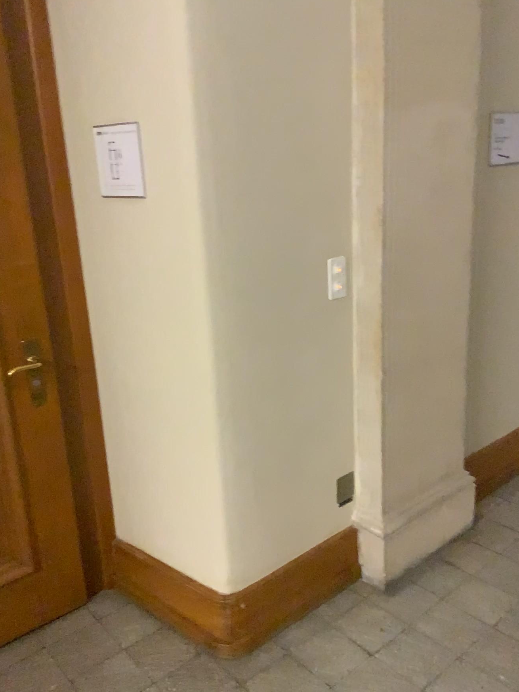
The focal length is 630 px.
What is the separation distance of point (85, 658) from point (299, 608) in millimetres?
762

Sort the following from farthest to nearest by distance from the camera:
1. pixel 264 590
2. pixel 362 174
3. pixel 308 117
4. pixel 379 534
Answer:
pixel 379 534 > pixel 264 590 > pixel 362 174 > pixel 308 117

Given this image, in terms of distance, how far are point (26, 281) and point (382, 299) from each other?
3.92 ft

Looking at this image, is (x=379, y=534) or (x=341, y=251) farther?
(x=379, y=534)

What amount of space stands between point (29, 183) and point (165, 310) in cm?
61

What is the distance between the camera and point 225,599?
2145 millimetres

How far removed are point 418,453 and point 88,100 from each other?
176 centimetres

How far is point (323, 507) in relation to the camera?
238 cm

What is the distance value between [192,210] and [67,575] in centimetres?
148

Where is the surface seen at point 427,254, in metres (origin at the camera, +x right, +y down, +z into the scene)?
(0.61, -0.33, 2.29)

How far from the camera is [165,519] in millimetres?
2243

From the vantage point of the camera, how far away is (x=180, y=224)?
1.83m

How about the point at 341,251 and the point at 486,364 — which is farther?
the point at 486,364

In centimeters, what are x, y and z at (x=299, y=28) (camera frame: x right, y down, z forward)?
(12, -94, 185)

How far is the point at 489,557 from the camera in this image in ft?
8.53

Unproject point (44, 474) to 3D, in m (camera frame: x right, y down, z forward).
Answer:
(-0.76, 0.45, 2.23)

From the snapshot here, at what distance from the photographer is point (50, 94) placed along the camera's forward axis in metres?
2.01

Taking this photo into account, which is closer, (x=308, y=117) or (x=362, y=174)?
(x=308, y=117)

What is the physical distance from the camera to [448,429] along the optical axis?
8.50 ft

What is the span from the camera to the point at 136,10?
1.72 metres

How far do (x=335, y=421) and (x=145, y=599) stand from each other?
99 centimetres

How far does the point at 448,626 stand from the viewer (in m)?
2.24

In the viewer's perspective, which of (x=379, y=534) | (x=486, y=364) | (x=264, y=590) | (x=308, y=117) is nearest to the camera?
(x=308, y=117)
